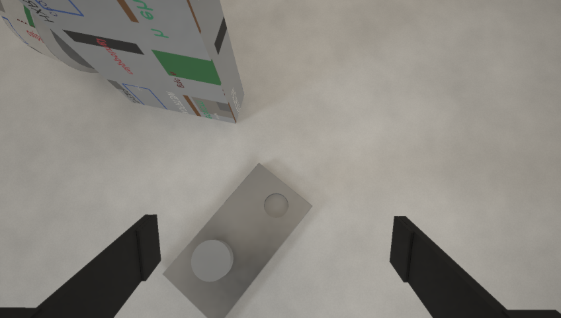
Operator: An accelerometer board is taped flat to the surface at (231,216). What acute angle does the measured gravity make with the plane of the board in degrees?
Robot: 90°
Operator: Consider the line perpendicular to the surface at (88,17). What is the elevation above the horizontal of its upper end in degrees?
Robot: 0°
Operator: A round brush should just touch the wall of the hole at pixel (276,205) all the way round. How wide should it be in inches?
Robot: 0.6 inches
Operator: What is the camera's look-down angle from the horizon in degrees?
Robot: 74°
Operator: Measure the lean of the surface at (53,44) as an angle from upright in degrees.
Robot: 10°
